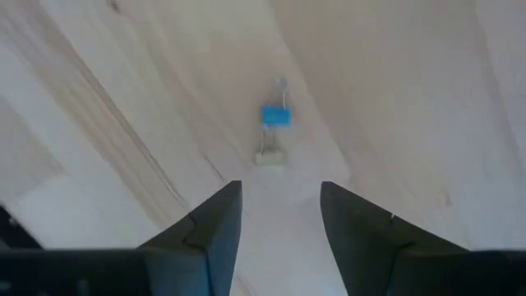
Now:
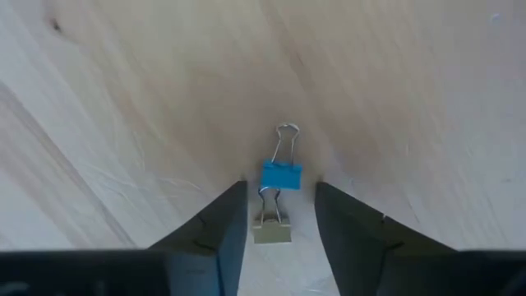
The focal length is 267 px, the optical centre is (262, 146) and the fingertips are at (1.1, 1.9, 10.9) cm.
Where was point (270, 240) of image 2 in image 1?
[267, 163]
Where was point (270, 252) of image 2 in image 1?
[269, 173]
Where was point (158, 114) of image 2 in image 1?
[186, 69]
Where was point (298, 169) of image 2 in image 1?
[288, 112]
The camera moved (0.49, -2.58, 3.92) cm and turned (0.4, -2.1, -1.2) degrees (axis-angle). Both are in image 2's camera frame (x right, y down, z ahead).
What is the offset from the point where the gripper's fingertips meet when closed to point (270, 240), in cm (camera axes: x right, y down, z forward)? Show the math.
Match in image 1: (267, 163)
Lens distortion: small
Corrected for the turn = (267, 163) rotated by (-0.4, 2.1, 1.2) degrees = (276, 165)
Shift in y = 165 − 240 = -75 px
Pixels from centre = 165 − 146 = 19 px
Depth = (focal length × move down − pixels from centre × move ahead) ÷ shift = (267 × (-2.58) − 19 × 3.92) ÷ (-75) = (-688.86 − 74.48) ÷ (-75) = -763.34 ÷ (-75) = 10.2 cm
Right of the camera = (x − centre x) × depth ÷ focal length = (270 − 262) × 10.2 ÷ 267 = 0.3 cm
Down from the camera = (y − centre y) × depth ÷ focal length = (240 − 146) × 10.2 ÷ 267 = 3.6 cm
Offset = (right, down, depth) − fingertips = (0.3, 3.6, 10.2) − (1.1, 1.9, 10.9) = (-0.8, 1.7, -0.7) cm
Is that point where the fingertips would close? maybe
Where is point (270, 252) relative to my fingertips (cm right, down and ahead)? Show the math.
Match in image 1: (269, 173)
Lens distortion: small
Corrected for the turn = (269, 173) rotated by (-0.4, 2.1, 1.2) degrees = (278, 175)
Shift in y = 175 − 252 = -77 px
Pixels from centre = 175 − 146 = 29 px
Depth = (focal length × move down − pixels from centre × move ahead) ÷ shift = (267 × (-2.58) − 29 × 3.92) ÷ (-77) = (-688.86 − 113.68) ÷ (-77) = -802.54 ÷ (-77) = 10.4 cm
Right of the camera = (x − centre x) × depth ÷ focal length = (270 − 262) × 10.4 ÷ 267 = 0.3 cm
Down from the camera = (y − centre y) × depth ÷ focal length = (252 − 146) × 10.4 ÷ 267 = 4.1 cm
Offset = (right, down, depth) − fingertips = (0.3, 4.1, 10.4) − (1.1, 1.9, 10.9) = (-0.8, 2.2, -0.5) cm
Is that point where the fingertips would close? no
